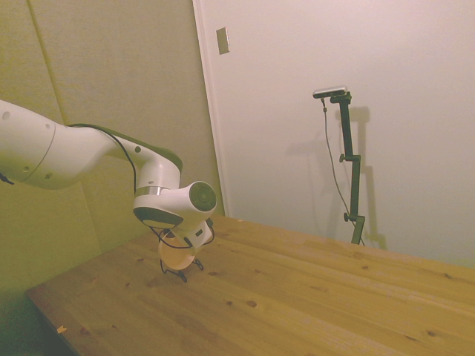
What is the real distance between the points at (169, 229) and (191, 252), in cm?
10.0
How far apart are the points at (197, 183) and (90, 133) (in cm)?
22.8
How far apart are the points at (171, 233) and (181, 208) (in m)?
0.264
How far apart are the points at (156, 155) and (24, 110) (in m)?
0.265
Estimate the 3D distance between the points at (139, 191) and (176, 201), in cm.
8.4
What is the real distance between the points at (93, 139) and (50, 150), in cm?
8.7
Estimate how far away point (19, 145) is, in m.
0.408
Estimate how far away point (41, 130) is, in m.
0.430
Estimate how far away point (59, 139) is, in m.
0.451
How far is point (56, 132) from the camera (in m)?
0.452
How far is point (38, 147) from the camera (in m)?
0.424
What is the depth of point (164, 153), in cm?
66.4
